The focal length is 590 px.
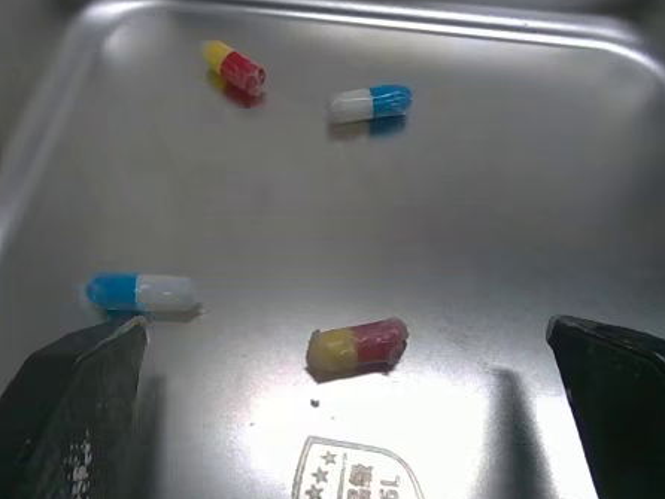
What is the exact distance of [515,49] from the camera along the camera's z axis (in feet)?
0.559

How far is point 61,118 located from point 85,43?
2.7 centimetres

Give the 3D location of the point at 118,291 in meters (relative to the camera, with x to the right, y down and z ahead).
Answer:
(-0.043, 0.008, 0.116)

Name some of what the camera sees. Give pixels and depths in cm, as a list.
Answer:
- blue-white capsule [142,292]: 11.8 cm
- red-yellow capsule [355,347]: 11.4 cm

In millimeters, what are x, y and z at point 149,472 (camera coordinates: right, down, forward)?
(-34, 42, 106)

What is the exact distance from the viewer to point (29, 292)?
4.92 inches

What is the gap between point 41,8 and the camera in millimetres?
157

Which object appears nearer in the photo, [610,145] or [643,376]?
[643,376]

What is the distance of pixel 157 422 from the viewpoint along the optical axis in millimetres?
111

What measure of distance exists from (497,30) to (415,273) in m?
0.083

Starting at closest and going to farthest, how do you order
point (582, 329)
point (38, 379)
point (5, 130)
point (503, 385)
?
1. point (38, 379)
2. point (582, 329)
3. point (503, 385)
4. point (5, 130)

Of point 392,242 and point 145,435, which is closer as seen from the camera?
point 145,435

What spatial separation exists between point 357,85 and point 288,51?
0.023 m

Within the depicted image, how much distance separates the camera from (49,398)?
64 millimetres

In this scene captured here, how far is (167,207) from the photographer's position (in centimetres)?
13.8

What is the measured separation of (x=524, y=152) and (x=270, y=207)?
65 millimetres

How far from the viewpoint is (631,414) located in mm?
80

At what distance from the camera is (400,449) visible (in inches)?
4.34
